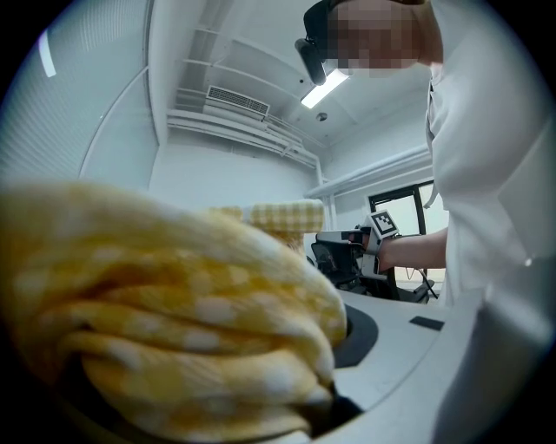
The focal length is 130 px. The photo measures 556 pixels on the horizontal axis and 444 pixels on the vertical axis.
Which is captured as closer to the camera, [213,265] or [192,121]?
[213,265]

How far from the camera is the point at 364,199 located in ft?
7.58

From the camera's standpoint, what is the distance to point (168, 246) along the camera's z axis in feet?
0.20

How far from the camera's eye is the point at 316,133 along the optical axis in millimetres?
2652

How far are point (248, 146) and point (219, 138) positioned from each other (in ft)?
1.92

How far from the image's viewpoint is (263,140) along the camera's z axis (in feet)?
7.01

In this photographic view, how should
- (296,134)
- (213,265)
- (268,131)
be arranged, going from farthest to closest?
(296,134)
(268,131)
(213,265)

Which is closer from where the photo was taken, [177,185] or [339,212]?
[177,185]

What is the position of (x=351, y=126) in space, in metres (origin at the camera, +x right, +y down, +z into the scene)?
(1.605, -2.112, 2.306)

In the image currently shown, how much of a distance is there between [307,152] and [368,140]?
1.26 metres

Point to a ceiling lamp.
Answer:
(326, 86)

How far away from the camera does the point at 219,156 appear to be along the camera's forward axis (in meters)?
2.05

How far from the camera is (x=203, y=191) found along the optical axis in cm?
181.6

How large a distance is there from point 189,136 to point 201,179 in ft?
2.98

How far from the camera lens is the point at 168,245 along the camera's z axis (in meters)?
0.06

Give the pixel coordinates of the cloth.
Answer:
[173, 322]

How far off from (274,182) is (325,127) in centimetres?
174.1

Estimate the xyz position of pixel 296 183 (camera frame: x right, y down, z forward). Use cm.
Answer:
(41.3, -87.8, 293.8)

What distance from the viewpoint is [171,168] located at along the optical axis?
1.56 m
